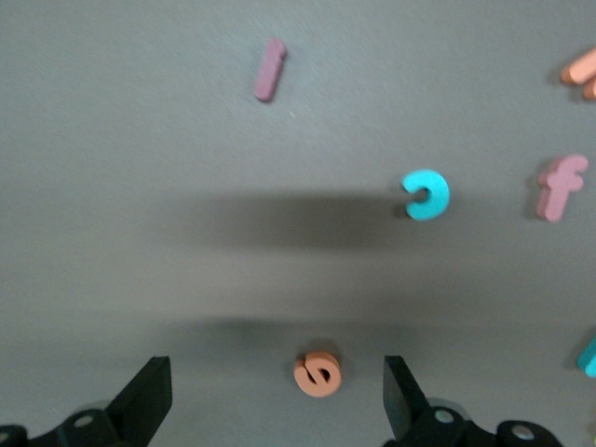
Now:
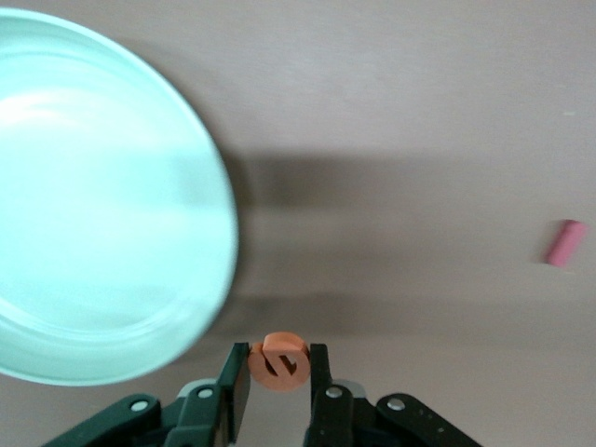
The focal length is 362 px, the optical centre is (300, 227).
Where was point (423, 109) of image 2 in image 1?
out of view
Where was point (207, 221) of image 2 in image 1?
out of view
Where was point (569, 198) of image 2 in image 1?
[261, 16]
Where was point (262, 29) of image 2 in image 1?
out of view
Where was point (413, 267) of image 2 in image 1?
[99, 113]
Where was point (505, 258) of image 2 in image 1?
[203, 97]
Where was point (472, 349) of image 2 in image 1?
[192, 220]
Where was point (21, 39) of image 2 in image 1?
out of view
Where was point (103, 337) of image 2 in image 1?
out of view
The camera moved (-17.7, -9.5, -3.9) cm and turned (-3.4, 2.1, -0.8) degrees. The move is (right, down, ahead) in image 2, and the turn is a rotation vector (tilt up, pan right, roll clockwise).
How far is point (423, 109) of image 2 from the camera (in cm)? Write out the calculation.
Match in image 1: out of view, so can't triangulate
Estimated depth ≈ 19.1 cm
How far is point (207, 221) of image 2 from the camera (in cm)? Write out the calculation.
Match in image 1: out of view, so can't triangulate
Estimated depth ≈ 19.8 cm
